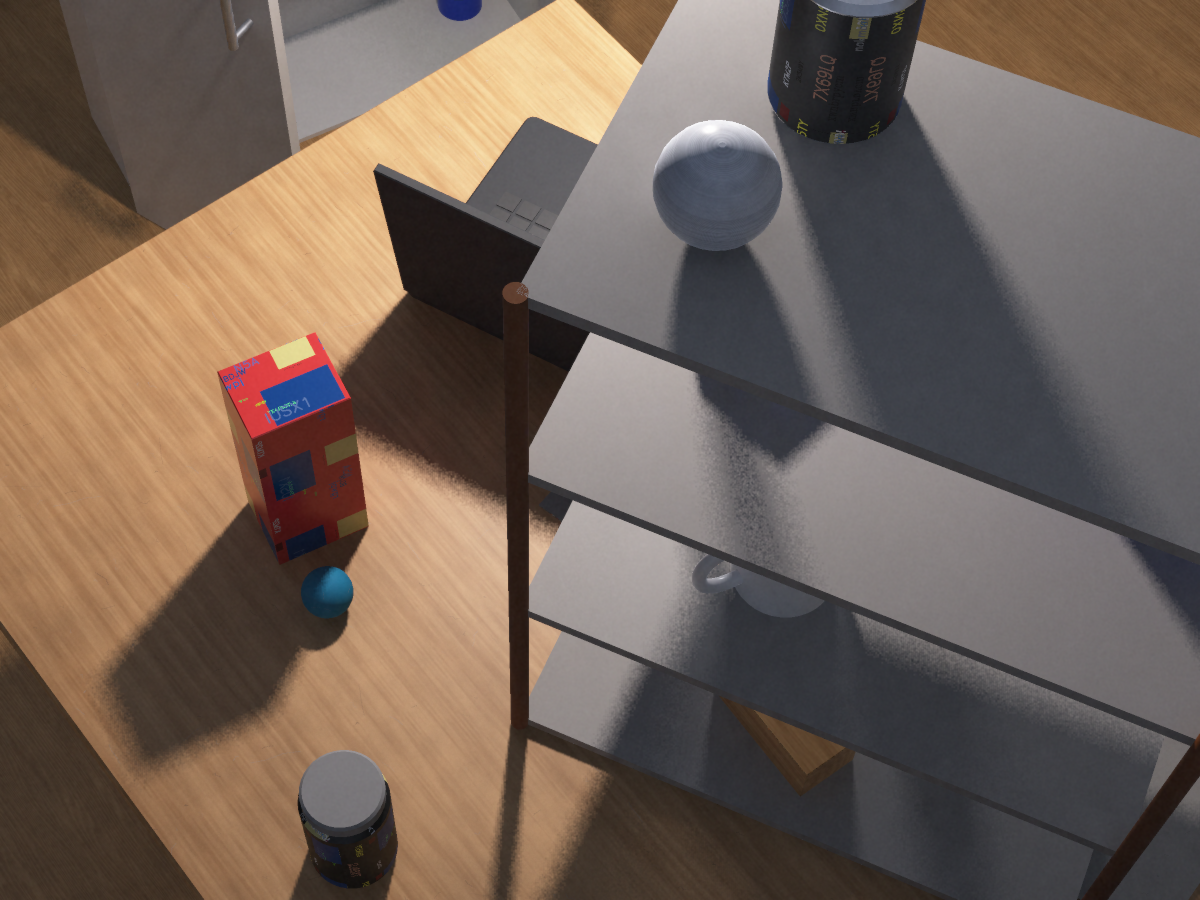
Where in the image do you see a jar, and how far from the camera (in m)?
(348, 819), 1.419 m

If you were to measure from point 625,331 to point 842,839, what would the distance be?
589 millimetres

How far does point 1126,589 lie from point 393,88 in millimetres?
1748

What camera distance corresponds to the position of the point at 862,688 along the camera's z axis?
1.392 m

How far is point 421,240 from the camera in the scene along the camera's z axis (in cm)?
165.6

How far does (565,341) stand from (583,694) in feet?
0.943

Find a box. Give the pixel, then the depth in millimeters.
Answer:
[296, 446], 1514 millimeters

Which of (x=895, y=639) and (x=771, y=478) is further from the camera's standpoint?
(x=895, y=639)

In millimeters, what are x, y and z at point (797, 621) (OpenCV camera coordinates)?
(132, 114, 1415)

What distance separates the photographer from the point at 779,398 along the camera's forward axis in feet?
3.514

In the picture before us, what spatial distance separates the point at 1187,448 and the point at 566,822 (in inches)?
25.36

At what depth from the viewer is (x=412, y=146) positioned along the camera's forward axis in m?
1.853

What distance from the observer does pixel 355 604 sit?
1.630m

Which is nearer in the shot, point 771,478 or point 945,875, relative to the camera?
point 771,478

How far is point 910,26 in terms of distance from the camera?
1078 millimetres

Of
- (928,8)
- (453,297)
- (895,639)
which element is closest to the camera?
(895,639)

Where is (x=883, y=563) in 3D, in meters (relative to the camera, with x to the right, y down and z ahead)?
(0.164, 0.066, 1.230)

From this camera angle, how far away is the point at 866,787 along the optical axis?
1555mm

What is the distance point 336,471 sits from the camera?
1570mm
